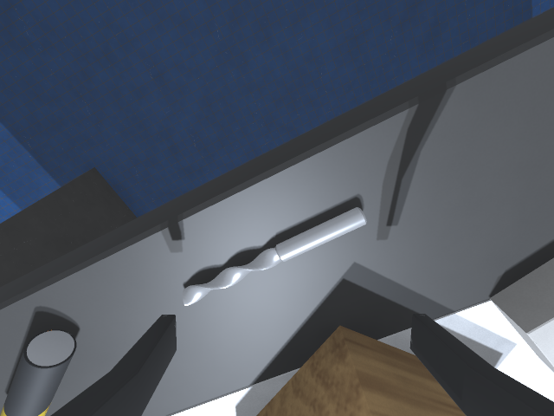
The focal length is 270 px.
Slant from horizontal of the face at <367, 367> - 90 deg
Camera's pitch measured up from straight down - 27 deg
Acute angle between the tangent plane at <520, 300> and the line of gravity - 0 deg
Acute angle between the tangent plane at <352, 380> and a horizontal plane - 90 deg
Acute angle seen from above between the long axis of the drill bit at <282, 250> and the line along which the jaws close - 28 deg
